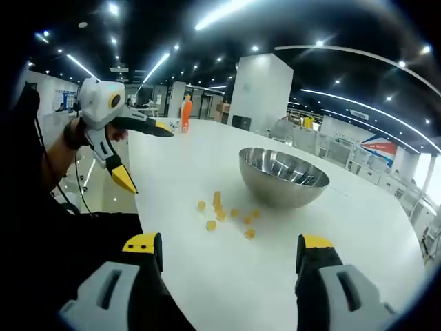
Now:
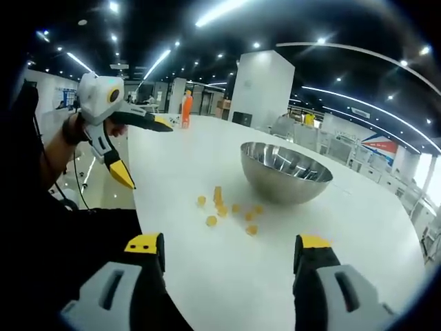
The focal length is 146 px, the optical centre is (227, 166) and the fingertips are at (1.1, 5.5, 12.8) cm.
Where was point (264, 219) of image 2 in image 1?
[262, 223]
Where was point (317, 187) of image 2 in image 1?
[313, 192]
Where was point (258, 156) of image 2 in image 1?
[256, 161]
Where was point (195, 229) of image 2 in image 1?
[195, 234]
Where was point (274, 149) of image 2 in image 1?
[272, 155]
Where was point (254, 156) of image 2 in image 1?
[252, 162]
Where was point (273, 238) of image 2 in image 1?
[270, 242]
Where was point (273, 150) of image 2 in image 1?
[271, 155]
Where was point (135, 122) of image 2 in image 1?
[136, 127]
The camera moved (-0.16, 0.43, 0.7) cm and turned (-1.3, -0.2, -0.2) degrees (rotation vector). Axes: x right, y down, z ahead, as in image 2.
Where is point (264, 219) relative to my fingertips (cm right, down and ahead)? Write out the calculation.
Match in image 1: (262, 223)
Lens distortion: small
Without the rotation = (262, 223) rotated by (1.3, 0.2, 0.2) degrees = (262, 219)
Parallax in x = 262 - 264 = -2 px, too small to triangulate
Depth by eye ≈ 23.1 cm
Right of the camera ≈ 6.3 cm
Down from the camera ≈ 8.9 cm
From the fingertips = (right, down, depth) - fingertips = (6.3, 8.9, 23.1) - (1.1, 5.5, 12.8) = (5.2, 3.4, 10.3) cm
If I closed now, would that point be between the fingertips? no
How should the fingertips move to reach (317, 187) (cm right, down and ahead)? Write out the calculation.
Match in image 1: (313, 192)
Lens distortion: too large to triangulate
Depth by eye ≈ 19.5 cm
Right of the camera ≈ 14.0 cm
Down from the camera ≈ 3.2 cm
From the fingertips = (right, down, depth) - fingertips = (14.0, 3.2, 19.5) - (1.1, 5.5, 12.8) = (12.9, -2.3, 6.7) cm
If I closed now, would that point be between the fingertips? no
